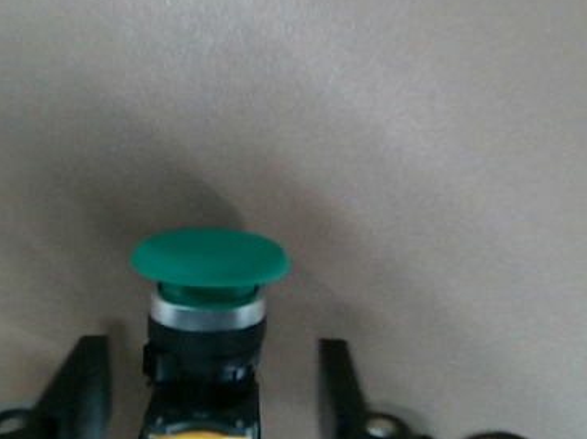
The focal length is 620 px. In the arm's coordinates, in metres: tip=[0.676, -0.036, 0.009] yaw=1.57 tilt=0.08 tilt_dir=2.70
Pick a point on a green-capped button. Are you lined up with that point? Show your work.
Green-capped button: pixel (208, 320)
Going straight down, the gripper lands at: (217, 373)
Gap right in the image ≈ -0.002 m
Gap up in the image ≈ 0.019 m
Image right, in the arm's axes = (cos(yaw), sin(yaw)) = (cos(1.57), sin(1.57)) = (0.001, 1.000)
Image up, in the arm's axes = (-sin(yaw), cos(yaw)) = (-1.000, 0.001)
Move = gap right · image right + gap up · image up = -0.002 · (0.001, 1.000) + 0.019 · (-1.000, 0.001) = (-0.019, -0.002) m
Target = tip + move = (0.676, -0.036) + (-0.019, -0.002) = (0.657, -0.038) m
Distance to move = √((-0.019)² + (-0.002)²) = 0.019 m
Lined up (within 0.02 m)? 0.019 < 0.02, so yes
